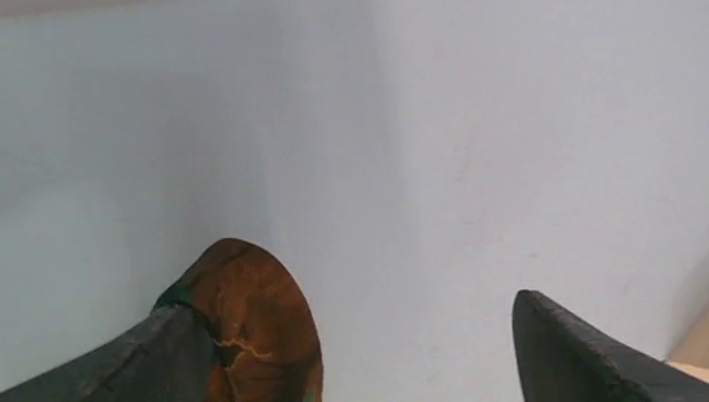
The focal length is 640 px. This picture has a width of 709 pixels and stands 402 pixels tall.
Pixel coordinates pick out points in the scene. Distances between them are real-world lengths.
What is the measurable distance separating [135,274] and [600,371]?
0.133 metres

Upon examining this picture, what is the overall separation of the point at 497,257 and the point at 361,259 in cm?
9.0

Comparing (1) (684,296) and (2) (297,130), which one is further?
(1) (684,296)

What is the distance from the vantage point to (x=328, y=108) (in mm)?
228

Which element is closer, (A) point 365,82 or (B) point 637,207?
(A) point 365,82

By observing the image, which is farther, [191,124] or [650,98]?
[650,98]

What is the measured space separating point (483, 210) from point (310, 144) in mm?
107

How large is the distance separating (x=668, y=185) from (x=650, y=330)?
10.3 centimetres

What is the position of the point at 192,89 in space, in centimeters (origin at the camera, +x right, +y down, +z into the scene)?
(-4.8, -3.3, 19.1)

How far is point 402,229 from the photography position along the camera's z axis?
257 mm

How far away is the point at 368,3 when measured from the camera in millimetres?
239

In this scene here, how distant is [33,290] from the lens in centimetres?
16.3

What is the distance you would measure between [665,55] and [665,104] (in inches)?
1.27

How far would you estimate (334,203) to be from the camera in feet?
0.761

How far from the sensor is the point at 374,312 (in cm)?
24.8

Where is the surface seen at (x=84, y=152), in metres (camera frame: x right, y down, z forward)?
(-0.072, -0.013, 0.170)

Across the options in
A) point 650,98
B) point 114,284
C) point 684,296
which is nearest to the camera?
point 114,284

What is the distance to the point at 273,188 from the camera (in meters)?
0.213

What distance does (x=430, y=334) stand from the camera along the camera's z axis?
10.73 inches

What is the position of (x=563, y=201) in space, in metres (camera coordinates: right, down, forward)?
(0.114, 0.001, 0.344)

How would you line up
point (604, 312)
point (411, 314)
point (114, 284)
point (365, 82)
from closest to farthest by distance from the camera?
1. point (114, 284)
2. point (365, 82)
3. point (411, 314)
4. point (604, 312)

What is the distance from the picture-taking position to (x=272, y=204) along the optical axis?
0.213 metres
